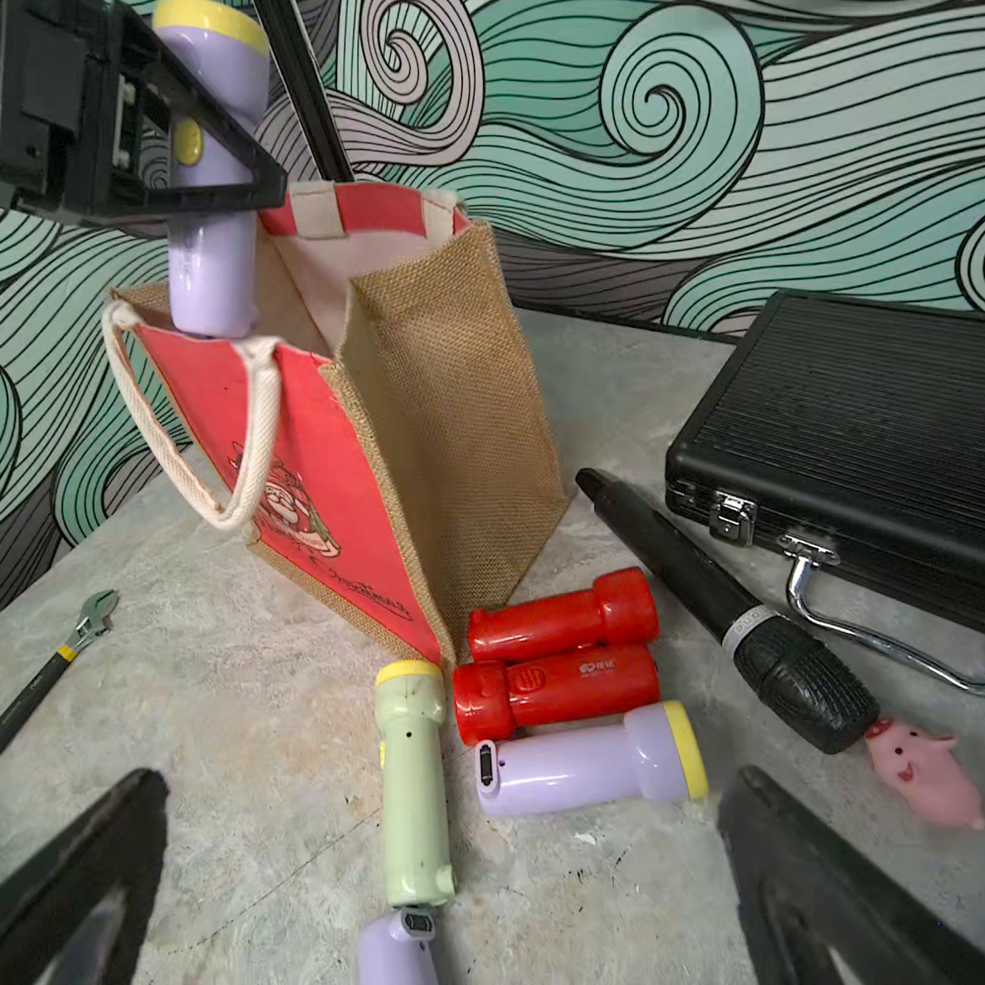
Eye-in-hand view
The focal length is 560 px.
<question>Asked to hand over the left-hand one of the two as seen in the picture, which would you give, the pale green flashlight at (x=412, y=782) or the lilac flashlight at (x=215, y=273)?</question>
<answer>The lilac flashlight.</answer>
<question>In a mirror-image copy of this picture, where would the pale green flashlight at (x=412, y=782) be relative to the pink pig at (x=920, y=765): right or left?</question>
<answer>Right.</answer>
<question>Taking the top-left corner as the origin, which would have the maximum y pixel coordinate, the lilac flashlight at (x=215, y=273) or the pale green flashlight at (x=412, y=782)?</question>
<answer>The pale green flashlight.</answer>
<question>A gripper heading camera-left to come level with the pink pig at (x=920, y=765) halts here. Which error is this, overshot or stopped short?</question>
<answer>Overshot.</answer>
